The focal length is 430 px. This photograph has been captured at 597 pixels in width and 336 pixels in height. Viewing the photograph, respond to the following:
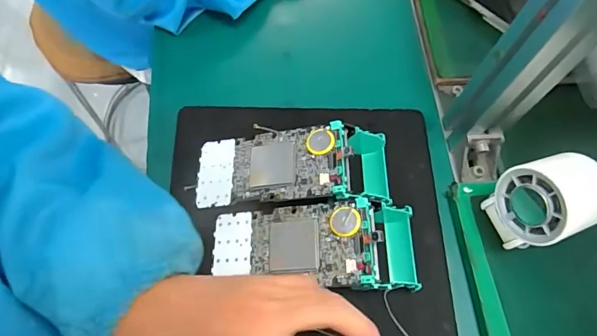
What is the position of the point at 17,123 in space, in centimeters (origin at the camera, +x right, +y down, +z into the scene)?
(-20.9, -3.3, 32.0)

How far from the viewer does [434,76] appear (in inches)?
18.32

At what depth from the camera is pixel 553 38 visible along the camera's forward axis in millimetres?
285

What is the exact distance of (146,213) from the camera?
11.01 inches

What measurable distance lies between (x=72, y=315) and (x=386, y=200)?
0.797 ft

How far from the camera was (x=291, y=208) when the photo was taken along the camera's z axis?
1.199 ft

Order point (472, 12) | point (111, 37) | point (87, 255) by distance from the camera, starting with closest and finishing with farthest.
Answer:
point (87, 255) → point (472, 12) → point (111, 37)

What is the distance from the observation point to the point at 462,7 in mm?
504

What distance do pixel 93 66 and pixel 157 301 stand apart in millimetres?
651

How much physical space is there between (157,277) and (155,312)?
0.026 meters

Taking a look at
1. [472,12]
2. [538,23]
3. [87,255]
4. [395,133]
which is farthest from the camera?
[472,12]

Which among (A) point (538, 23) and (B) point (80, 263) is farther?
(A) point (538, 23)

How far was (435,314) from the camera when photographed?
360 mm

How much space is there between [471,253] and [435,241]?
0.035 m

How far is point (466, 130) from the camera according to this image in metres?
0.400

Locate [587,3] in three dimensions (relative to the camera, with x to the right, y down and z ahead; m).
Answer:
(0.171, -0.098, 0.256)

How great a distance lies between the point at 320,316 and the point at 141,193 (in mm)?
146

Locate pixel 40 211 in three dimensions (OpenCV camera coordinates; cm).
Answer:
(-15.9, 2.7, 26.5)

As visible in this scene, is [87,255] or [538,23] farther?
[538,23]

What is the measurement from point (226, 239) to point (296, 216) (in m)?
0.064

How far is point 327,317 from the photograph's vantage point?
237mm

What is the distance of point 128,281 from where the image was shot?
0.824ft

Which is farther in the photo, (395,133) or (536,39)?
(395,133)
